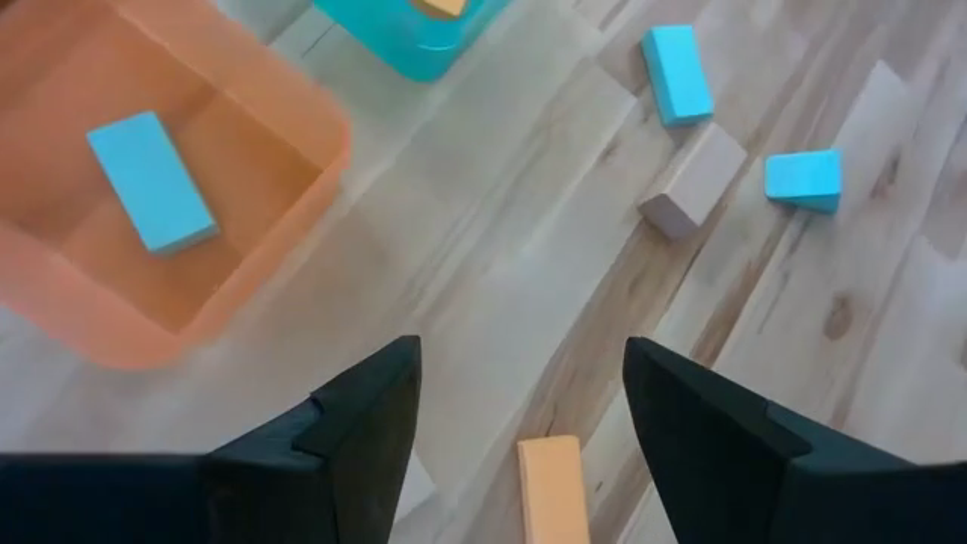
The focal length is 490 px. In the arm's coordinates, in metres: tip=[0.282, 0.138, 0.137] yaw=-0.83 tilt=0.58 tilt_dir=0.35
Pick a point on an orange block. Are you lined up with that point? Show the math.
Orange block: pixel (552, 482)
Spot straight below the gripper: (438, 366)
Gap right in the picture ≈ 0.057 m
Gap up in the picture ≈ -0.058 m
Picture right, in the arm's axes = (cos(yaw), sin(yaw)) = (cos(-0.83), sin(-0.83)) = (0.675, -0.738)
Picture up, in the arm's axes = (-sin(yaw), cos(yaw)) = (0.738, 0.675)
Move = gap right * picture right + gap up * picture up = 0.057 * (0.675, -0.738) + (-0.058) * (0.738, 0.675) = (-0.004, -0.081) m
Target = tip + move = (0.282, 0.138) + (-0.004, -0.081) = (0.278, 0.057) m
Distance to move = sqrt((-0.004)^2 + (-0.081)^2) = 0.081 m
Lined up (within 0.02 m)? 0.081 >= 0.02, so no
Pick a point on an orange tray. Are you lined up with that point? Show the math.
Orange tray: pixel (106, 59)
Spot straight below the gripper: (438, 366)
Gap right in the picture ≈ -0.166 m
Gap up in the picture ≈ 0.146 m
Picture right, in the arm's axes = (cos(yaw), sin(yaw)) = (cos(-0.83), sin(-0.83)) = (0.675, -0.738)
Picture up, in the arm's axes = (-sin(yaw), cos(yaw)) = (0.738, 0.675)
Move = gap right * picture right + gap up * picture up = -0.166 * (0.675, -0.738) + 0.146 * (0.738, 0.675) = (-0.004, 0.221) m
Target = tip + move = (0.282, 0.138) + (-0.004, 0.221) = (0.278, 0.359) m
Distance to move = sqrt((-0.004)^2 + 0.221^2) = 0.221 m
Lined up (within 0.02 m)? 0.221 >= 0.02, so no
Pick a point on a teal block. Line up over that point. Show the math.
Teal block: pixel (148, 179)
Spot straight below the gripper: (438, 366)
Gap right in the picture ≈ -0.135 m
Gap up in the picture ≈ 0.082 m
Picture right, in the arm's axes = (cos(yaw), sin(yaw)) = (cos(-0.83), sin(-0.83)) = (0.675, -0.738)
Picture up, in the arm's axes = (-sin(yaw), cos(yaw)) = (0.738, 0.675)
Move = gap right * picture right + gap up * picture up = -0.135 * (0.675, -0.738) + 0.082 * (0.738, 0.675) = (-0.031, 0.155) m
Target = tip + move = (0.282, 0.138) + (-0.031, 0.155) = (0.251, 0.293) m
Distance to move = sqrt((-0.031)^2 + 0.155^2) = 0.158 m
Lined up already (within 0.02 m)? 0.158 >= 0.02, so no
